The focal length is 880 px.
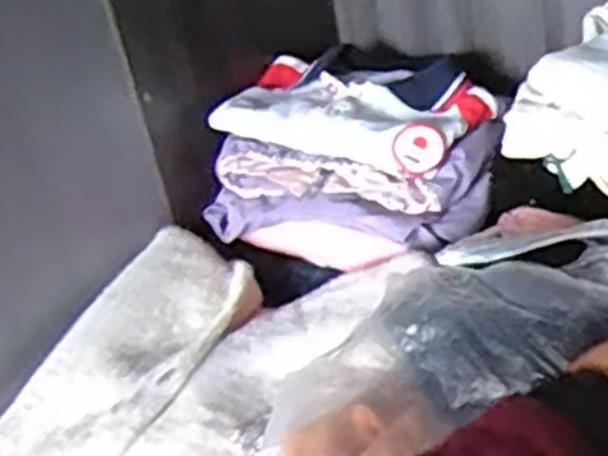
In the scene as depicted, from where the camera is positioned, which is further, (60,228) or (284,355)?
(60,228)

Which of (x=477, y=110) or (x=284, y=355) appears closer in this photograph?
(x=284, y=355)

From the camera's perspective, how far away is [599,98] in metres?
0.695

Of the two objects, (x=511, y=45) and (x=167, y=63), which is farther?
(x=167, y=63)

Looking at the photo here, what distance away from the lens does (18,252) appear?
0.762m

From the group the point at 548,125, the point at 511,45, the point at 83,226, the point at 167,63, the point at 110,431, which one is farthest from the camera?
the point at 167,63

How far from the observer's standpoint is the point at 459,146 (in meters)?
0.795

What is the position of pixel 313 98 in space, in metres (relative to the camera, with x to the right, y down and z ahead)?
(0.011, -0.131, 0.899)

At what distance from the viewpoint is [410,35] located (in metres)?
0.998

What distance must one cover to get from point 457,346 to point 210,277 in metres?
0.369

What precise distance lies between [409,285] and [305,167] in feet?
0.881

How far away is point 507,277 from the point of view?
53.1 cm

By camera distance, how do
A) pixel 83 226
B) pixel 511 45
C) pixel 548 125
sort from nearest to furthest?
pixel 548 125
pixel 83 226
pixel 511 45

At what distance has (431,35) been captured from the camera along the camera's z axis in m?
0.981

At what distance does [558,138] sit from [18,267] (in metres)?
0.463

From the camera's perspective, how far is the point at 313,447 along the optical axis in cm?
52.2

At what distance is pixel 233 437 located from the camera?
0.618 m

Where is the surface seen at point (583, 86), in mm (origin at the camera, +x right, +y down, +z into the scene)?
(231, -118, 706)

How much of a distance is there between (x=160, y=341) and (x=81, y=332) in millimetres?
67

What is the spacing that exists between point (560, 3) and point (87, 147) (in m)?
0.481

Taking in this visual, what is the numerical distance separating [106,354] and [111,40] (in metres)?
0.264

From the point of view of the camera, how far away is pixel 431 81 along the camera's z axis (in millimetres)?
861

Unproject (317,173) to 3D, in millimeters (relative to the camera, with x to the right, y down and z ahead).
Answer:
(14, -52, 830)
